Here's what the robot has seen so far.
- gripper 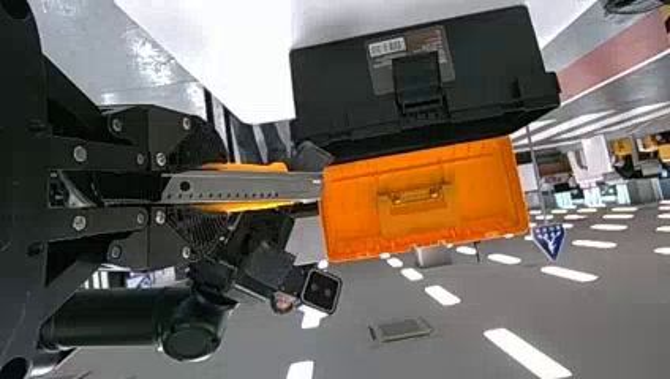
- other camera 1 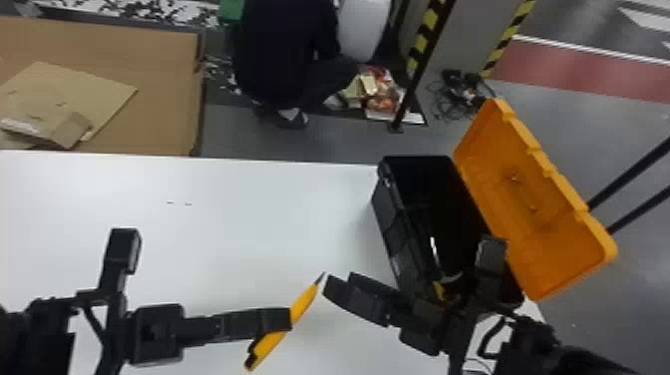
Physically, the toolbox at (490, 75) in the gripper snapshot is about 32.8 centimetres in length.
